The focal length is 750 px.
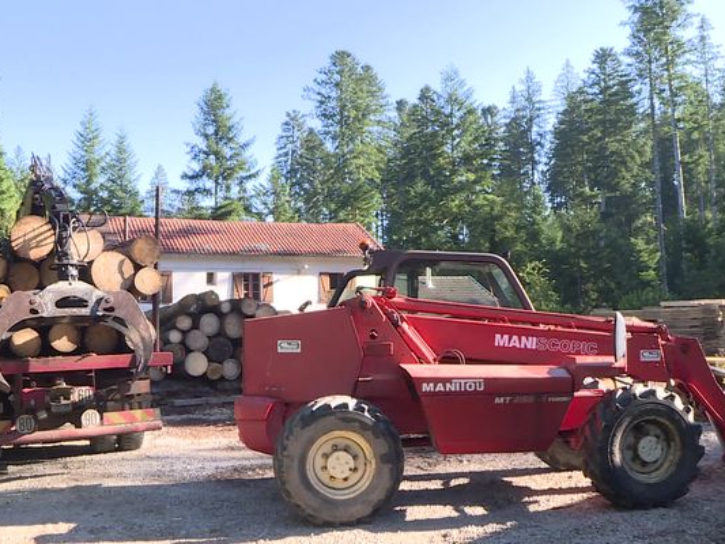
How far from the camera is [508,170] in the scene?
6531 centimetres

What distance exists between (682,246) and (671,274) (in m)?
2.76

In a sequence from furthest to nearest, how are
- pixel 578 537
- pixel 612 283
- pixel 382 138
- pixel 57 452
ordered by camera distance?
1. pixel 382 138
2. pixel 612 283
3. pixel 57 452
4. pixel 578 537

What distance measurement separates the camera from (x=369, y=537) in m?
5.59

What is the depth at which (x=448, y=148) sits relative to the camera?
48275 mm

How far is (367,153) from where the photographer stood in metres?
58.1

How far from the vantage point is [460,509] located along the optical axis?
21.2 feet

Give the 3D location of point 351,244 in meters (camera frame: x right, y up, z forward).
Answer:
(-0.54, 1.39, 37.22)

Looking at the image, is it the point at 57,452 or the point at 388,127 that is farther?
the point at 388,127

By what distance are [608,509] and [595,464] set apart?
0.44 m

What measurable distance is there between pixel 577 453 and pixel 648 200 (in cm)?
5154

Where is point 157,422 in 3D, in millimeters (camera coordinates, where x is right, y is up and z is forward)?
(-2416, -1768, 8786)

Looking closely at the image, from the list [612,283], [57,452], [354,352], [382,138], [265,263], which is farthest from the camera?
[382,138]

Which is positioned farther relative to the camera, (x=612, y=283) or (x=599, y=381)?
(x=612, y=283)

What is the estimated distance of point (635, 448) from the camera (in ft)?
20.7

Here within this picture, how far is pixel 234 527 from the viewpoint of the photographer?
6.00m

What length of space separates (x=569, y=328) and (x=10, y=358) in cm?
597

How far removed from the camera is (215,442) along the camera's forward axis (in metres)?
10.6

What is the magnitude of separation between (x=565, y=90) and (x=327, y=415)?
64.3 m

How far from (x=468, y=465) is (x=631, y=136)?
2046 inches

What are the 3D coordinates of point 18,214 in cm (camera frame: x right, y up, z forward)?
(-455, 77, 988)

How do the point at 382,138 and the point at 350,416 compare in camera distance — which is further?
the point at 382,138

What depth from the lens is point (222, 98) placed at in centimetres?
5661
